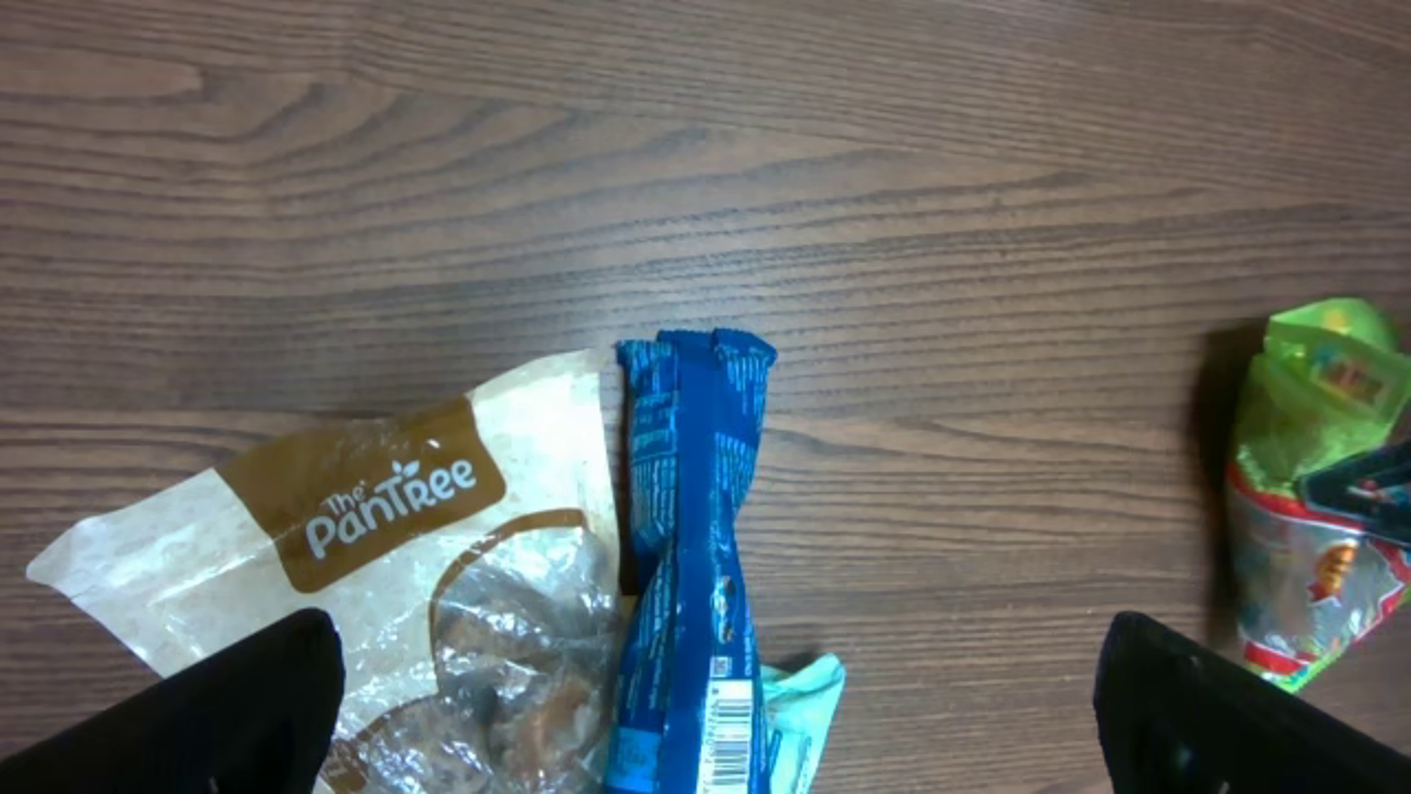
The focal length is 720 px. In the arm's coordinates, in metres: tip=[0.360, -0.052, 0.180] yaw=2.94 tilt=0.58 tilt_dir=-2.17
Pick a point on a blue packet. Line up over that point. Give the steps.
Blue packet: at (688, 728)
Going straight down, the gripper lands at: (591, 530)
Offset right in the picture ≈ 0.026 m
Offset up in the picture ≈ -0.055 m
Picture right, in the arm's axes = (cos(yaw), sin(yaw)) = (cos(2.94), sin(2.94)) = (-0.980, 0.200)
Picture up, in the arm's axes = (-sin(yaw), cos(yaw)) = (-0.200, -0.980)
Move = offset right · picture right + offset up · picture up = 0.026 · (-0.980, 0.200) + (-0.055) · (-0.200, -0.980) = (-0.014, 0.059) m
Goal = tip + move = (0.360, -0.052) + (-0.014, 0.059) = (0.346, 0.007) m
Length of the move = √((-0.014)² + 0.059²) = 0.061 m
Lined up before moving (within 0.02 m)? 0.061 ≥ 0.02, so no
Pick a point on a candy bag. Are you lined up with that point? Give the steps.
Candy bag: at (424, 521)
Going straight down, the gripper lands at: (591, 530)
Offset right in the picture ≈ -0.053 m
Offset up in the picture ≈ 0.004 m
Picture right, in the arm's axes = (cos(yaw), sin(yaw)) = (cos(2.94), sin(2.94)) = (-0.980, 0.200)
Picture up, in the arm's axes = (-sin(yaw), cos(yaw)) = (-0.200, -0.980)
Move = offset right · picture right + offset up · picture up = -0.053 · (-0.980, 0.200) + 0.004 · (-0.200, -0.980) = (0.051, -0.015) m
Goal = tip + move = (0.360, -0.052) + (0.051, -0.015) = (0.411, -0.067) m
Length of the move = √(0.051² + (-0.015)²) = 0.053 m
Lined up (within 0.02 m)? 0.053 ≥ 0.02, so no
